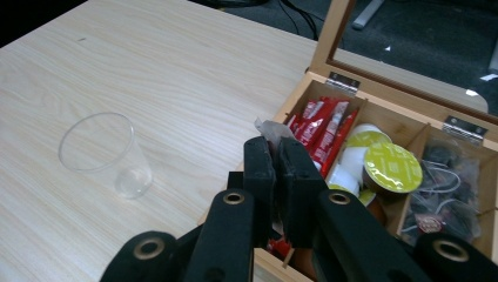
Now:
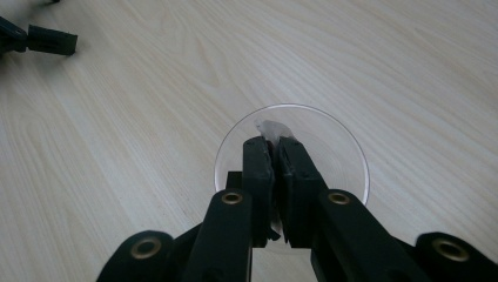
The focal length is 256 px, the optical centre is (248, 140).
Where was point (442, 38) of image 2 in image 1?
[222, 71]
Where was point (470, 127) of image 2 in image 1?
[239, 113]
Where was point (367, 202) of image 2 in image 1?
[185, 166]
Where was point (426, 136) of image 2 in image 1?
[217, 123]
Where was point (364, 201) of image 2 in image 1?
[183, 166]
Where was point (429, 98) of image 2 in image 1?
[217, 103]
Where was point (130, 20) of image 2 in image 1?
[17, 102]
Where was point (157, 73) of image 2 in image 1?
[42, 131]
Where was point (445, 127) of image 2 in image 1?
[226, 116]
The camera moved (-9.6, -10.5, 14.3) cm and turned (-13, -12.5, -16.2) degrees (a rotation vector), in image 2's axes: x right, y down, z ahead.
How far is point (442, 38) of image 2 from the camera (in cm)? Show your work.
In image 1: (222, 71)
Lens distortion: small
With the camera's turn undone = (222, 71) rotated by (13, 12.5, 16.2) degrees = (309, 6)
Disparity in x = 309 - 442 = -133 px
Pixels from centre = 309 - 248 = 61 px
Depth = (focal length * move right - pixels from centre * move ahead) / disparity = (256 * (-9.6) - 61 * 14.3) / (-133) = (-2457.6 - 872.3) / (-133) = -3329.9 / (-133) = 25.0 cm
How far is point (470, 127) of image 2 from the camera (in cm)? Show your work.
In image 1: (239, 113)
Lens distortion: small
With the camera's turn undone = (239, 113) rotated by (13, 12.5, 16.2) degrees = (313, 58)
Disparity in x = 313 - 470 = -157 px
Pixels from centre = 313 - 248 = 65 px
Depth = (focal length * move right - pixels from centre * move ahead) / disparity = (256 * (-9.6) - 65 * 14.3) / (-157) = (-2457.6 - 929.5) / (-157) = -3387.1 / (-157) = 21.6 cm
